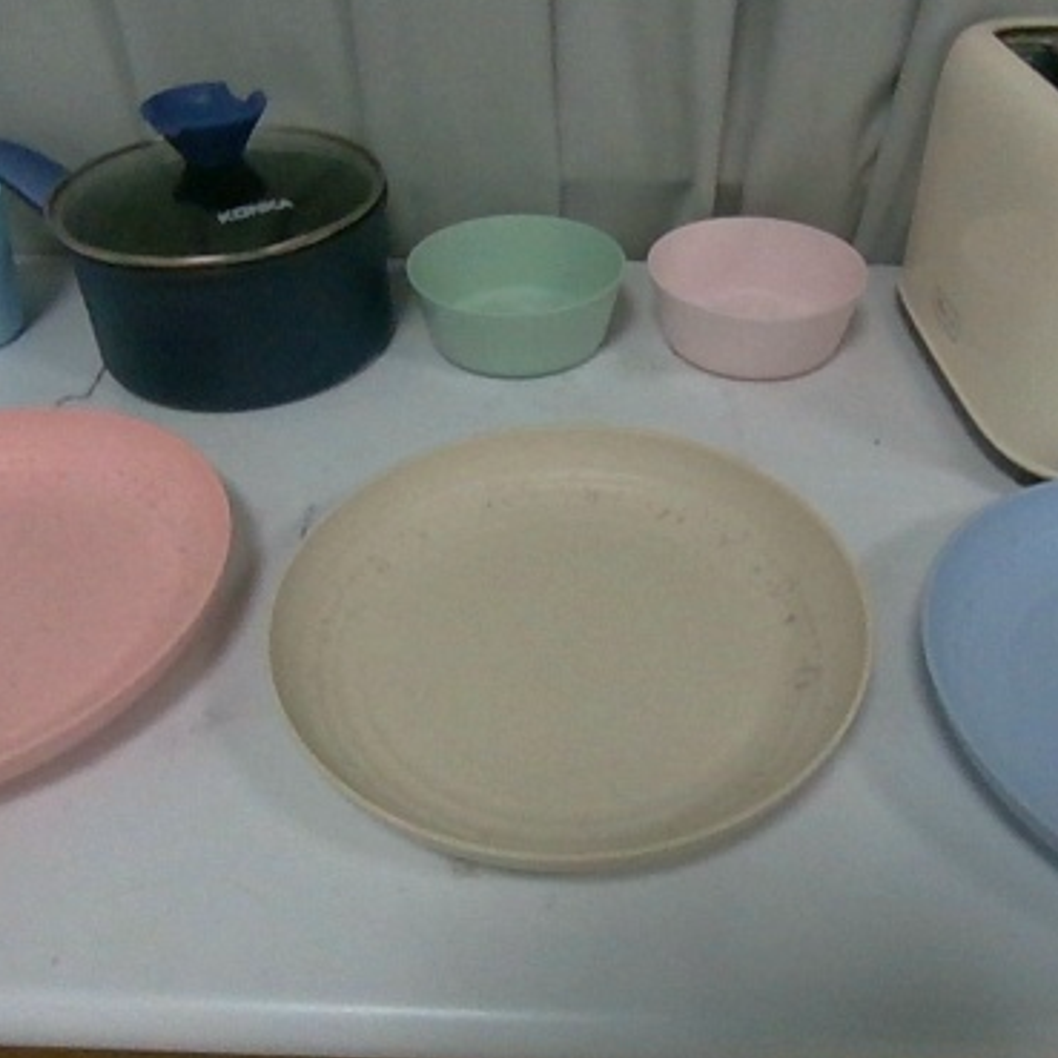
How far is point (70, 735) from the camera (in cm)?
38.1
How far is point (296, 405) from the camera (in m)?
0.58
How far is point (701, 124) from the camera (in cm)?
62.7
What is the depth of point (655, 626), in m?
0.45
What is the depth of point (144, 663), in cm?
40.8
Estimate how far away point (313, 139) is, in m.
0.63
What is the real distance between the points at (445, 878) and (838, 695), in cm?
14.9
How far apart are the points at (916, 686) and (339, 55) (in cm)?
44.4
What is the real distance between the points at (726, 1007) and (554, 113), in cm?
47.4
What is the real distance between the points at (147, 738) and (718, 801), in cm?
20.3
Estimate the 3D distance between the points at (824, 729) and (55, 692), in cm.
27.7
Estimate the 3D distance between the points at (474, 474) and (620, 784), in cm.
16.5
